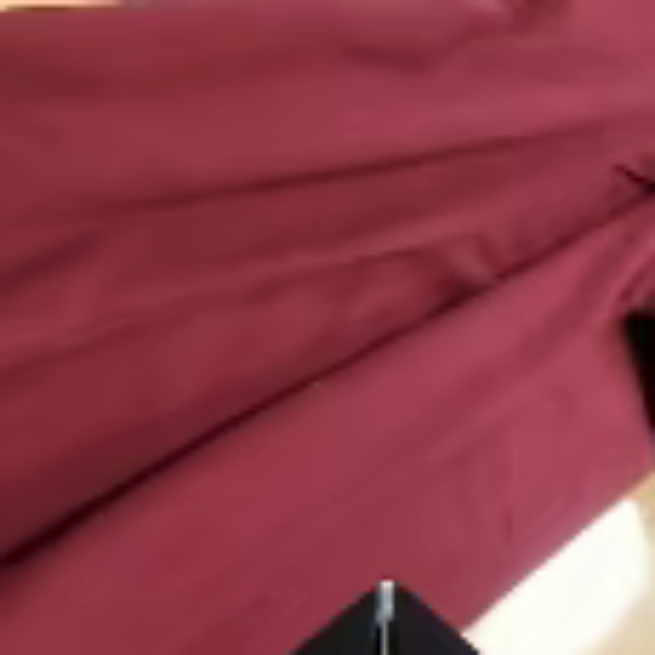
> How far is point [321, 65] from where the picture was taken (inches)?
17.1 inches
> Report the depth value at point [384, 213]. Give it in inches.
18.2 inches
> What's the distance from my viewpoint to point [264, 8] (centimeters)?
41.5 centimeters
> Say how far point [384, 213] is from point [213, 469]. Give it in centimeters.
11.0 centimeters
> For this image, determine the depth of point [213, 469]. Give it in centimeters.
40.9 centimeters
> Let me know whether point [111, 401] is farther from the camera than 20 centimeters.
yes
